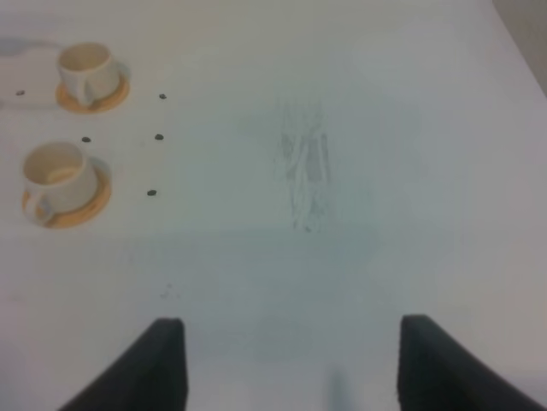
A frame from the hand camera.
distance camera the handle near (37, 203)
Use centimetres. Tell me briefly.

Estimated at 41 centimeters.

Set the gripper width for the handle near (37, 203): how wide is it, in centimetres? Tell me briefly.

About 2 centimeters across.

